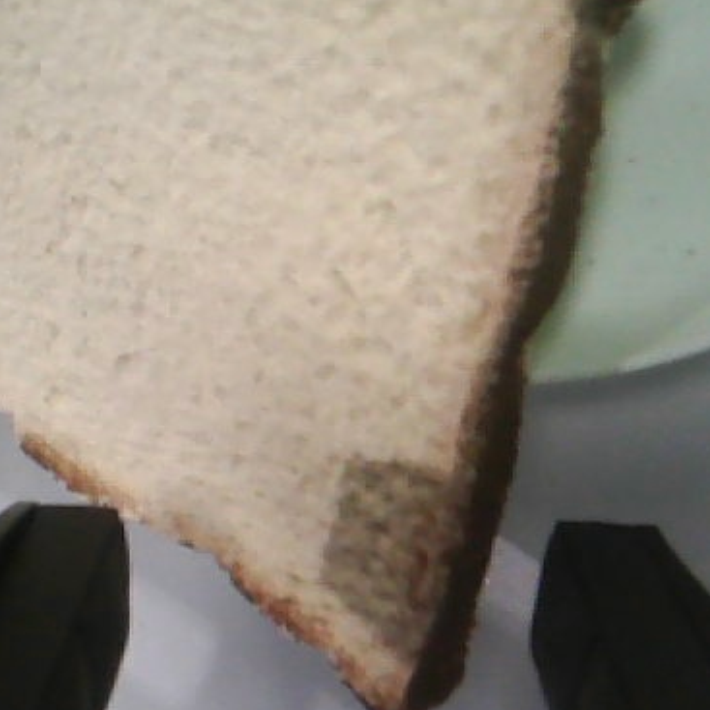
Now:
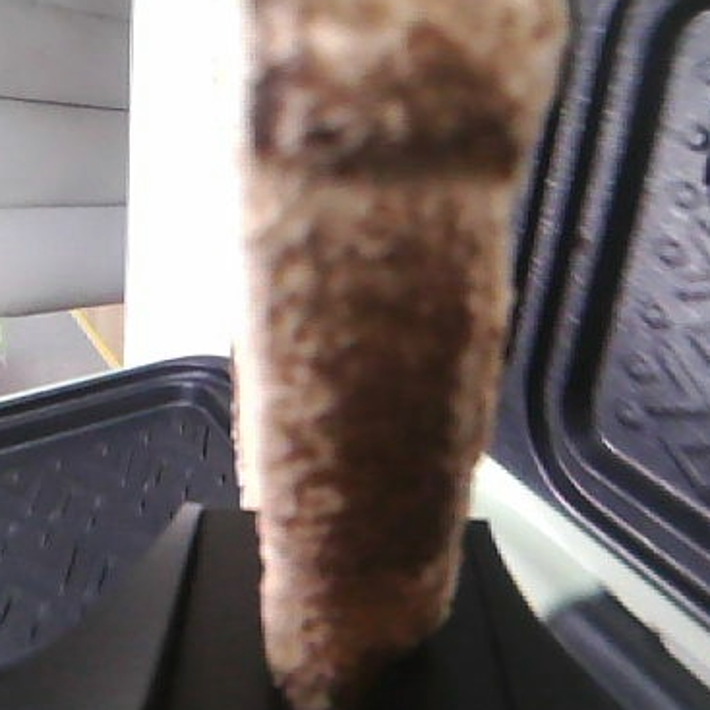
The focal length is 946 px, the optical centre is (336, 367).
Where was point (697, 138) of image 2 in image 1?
out of view
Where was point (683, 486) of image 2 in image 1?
out of view
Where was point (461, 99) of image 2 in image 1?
moved
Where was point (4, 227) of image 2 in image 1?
out of view
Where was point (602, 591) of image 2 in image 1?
out of view
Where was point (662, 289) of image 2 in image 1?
out of view
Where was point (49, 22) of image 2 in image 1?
out of view
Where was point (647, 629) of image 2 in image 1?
out of view
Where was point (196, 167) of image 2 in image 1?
out of view
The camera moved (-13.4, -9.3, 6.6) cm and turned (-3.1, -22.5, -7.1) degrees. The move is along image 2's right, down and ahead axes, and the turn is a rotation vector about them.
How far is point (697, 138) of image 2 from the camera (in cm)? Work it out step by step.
Same point in image 1: out of view, so can't triangulate
Depth by eye ~ 19.8 cm
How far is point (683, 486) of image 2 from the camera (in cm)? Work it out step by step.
Same point in image 1: out of view, so can't triangulate
Depth by eye ~ 20.7 cm
